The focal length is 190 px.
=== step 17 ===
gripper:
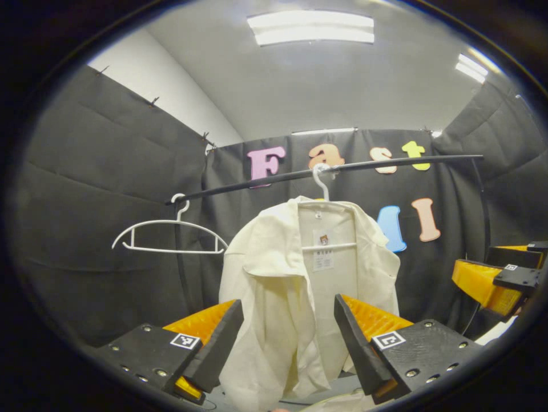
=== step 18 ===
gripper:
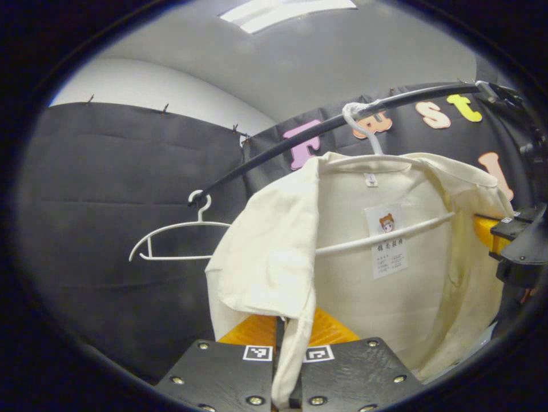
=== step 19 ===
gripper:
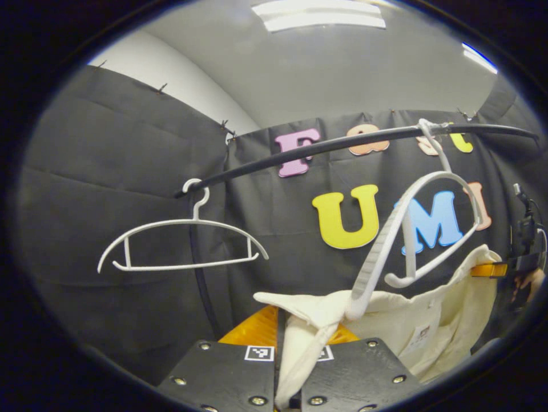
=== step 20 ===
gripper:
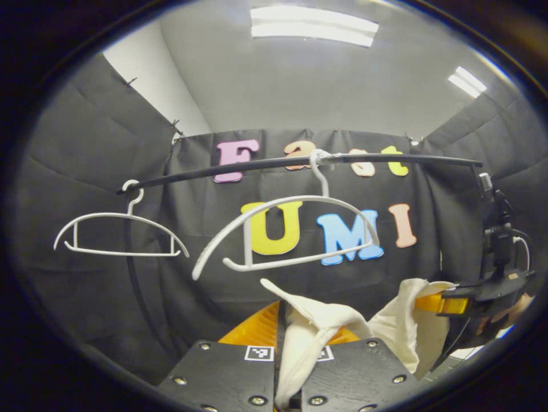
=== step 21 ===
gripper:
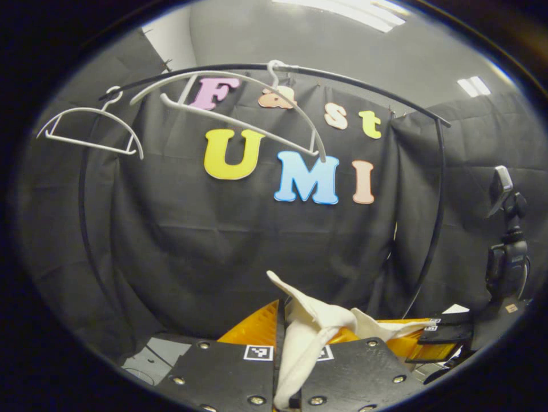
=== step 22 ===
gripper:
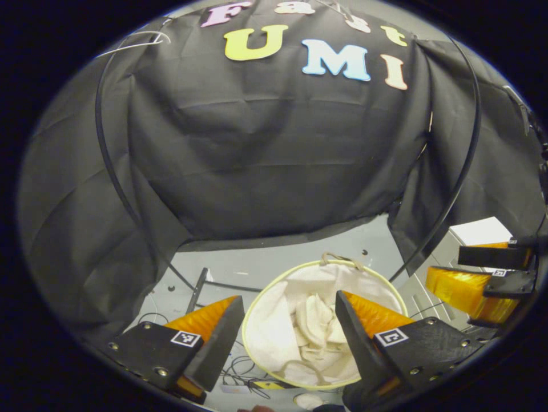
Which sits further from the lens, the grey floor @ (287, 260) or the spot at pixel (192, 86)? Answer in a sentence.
Of the spot at pixel (192, 86) and the grey floor @ (287, 260), the more distant from the viewpoint is the grey floor @ (287, 260).
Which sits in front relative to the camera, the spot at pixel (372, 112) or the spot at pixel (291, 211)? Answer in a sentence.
Of the two, the spot at pixel (372, 112) and the spot at pixel (291, 211), the one nearest the camera is the spot at pixel (372, 112).
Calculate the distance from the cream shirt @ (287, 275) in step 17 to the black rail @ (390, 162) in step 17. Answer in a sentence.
Taking depth into account, the cream shirt @ (287, 275) in step 17 and the black rail @ (390, 162) in step 17 are 14.3 in apart.
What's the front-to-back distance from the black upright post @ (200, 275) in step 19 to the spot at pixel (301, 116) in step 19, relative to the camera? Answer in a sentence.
The depth of the spot at pixel (301, 116) in step 19 exceeds that of the black upright post @ (200, 275) in step 19 by 73.1 in.
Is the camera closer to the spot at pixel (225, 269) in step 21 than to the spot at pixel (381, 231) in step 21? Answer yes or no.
yes
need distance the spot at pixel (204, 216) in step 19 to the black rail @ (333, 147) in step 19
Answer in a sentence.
Between the spot at pixel (204, 216) in step 19 and the black rail @ (333, 147) in step 19, the distance is 32.1 in.
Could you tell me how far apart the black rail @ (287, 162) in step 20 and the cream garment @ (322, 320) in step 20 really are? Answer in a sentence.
The black rail @ (287, 162) in step 20 and the cream garment @ (322, 320) in step 20 sit about 11.0 in from each other.
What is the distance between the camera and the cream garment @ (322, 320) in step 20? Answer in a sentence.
Relative to the camera, the cream garment @ (322, 320) in step 20 sits at a depth of 3.4 in.
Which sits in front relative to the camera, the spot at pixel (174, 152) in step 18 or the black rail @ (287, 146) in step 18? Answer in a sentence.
Of the spot at pixel (174, 152) in step 18 and the black rail @ (287, 146) in step 18, nearest the camera position is the black rail @ (287, 146) in step 18.
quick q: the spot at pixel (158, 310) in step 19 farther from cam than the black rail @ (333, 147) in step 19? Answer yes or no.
yes
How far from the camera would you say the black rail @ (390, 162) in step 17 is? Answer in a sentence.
Along the camera's viewing axis, the black rail @ (390, 162) in step 17 is 14.2 in out.
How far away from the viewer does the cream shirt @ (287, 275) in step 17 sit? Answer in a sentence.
The camera sees the cream shirt @ (287, 275) in step 17 at a depth of 9.5 in.
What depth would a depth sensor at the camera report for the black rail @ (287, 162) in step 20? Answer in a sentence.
The camera sees the black rail @ (287, 162) in step 20 at a depth of 12.3 in.
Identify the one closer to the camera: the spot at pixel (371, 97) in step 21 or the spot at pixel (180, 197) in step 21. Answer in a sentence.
Of the spot at pixel (371, 97) in step 21 and the spot at pixel (180, 197) in step 21, the lower depth value goes to the spot at pixel (180, 197) in step 21.
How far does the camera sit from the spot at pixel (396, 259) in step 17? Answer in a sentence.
The spot at pixel (396, 259) in step 17 is at a depth of 12.3 in.
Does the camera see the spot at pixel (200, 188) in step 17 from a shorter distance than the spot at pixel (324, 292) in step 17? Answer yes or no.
no
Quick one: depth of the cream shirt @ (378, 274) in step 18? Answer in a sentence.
By my estimate, the cream shirt @ (378, 274) in step 18 is 6.8 in from the camera.
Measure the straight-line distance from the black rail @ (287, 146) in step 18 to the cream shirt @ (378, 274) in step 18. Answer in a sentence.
A string stretched from the black rail @ (287, 146) in step 18 to the cream shirt @ (378, 274) in step 18 would measure 9.9 in.
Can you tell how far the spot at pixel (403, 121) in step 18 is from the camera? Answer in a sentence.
The z-distance from the camera to the spot at pixel (403, 121) in step 18 is 27.7 in.
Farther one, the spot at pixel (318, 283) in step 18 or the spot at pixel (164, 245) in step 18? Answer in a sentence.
Ranking the spot at pixel (318, 283) in step 18 and the spot at pixel (164, 245) in step 18 by depth, the farther comes out as the spot at pixel (164, 245) in step 18.
